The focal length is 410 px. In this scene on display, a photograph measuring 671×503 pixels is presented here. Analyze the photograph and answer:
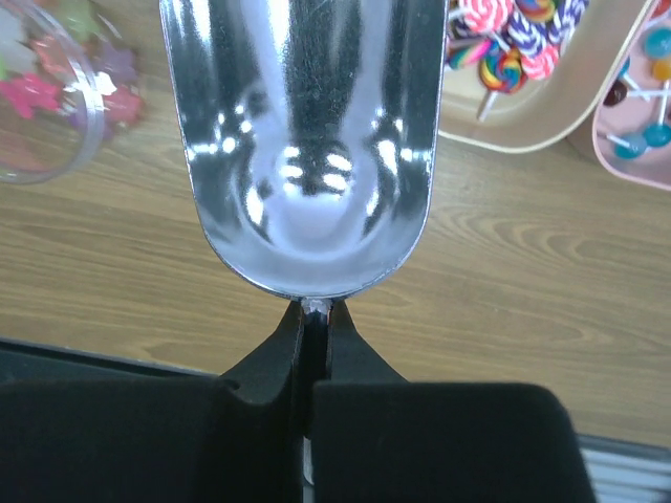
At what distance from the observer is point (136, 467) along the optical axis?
30 mm

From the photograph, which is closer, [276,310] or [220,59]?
[220,59]

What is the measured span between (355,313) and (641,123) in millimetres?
220

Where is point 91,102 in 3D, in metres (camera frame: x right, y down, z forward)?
(-0.122, -0.075, 0.202)

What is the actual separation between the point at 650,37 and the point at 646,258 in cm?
15.7

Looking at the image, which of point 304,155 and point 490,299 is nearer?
point 304,155

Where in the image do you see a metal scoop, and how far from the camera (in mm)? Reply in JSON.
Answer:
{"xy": [304, 136], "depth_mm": 95}

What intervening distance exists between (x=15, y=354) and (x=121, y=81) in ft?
0.834

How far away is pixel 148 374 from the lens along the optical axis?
0.350 metres

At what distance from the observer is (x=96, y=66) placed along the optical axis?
0.223 metres

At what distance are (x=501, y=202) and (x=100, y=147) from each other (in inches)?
10.05

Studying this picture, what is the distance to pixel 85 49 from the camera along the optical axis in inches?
8.60

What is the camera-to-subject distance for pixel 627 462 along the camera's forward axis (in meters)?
0.435

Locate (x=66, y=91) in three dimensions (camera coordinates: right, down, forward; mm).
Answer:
(-153, -91, 229)

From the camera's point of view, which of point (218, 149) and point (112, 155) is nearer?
point (218, 149)

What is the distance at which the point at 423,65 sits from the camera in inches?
3.55

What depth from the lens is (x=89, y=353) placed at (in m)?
0.335

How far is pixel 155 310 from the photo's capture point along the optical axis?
0.313 metres
